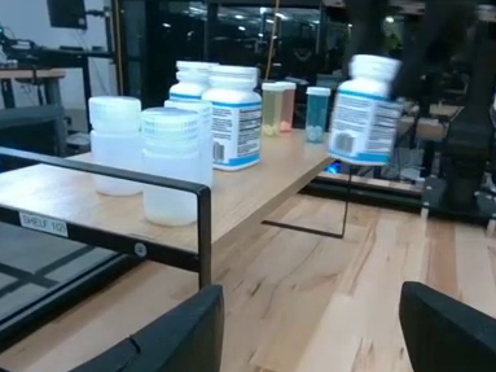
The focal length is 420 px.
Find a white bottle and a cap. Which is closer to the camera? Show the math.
White bottle: at (365, 113), depth ≈ 33.6 cm
Cap: at (115, 109), depth ≈ 25.8 cm
Depths: 25.8 < 33.6
Answer: cap
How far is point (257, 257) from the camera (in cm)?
53.8
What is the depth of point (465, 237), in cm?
64.4
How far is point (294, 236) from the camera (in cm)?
60.4
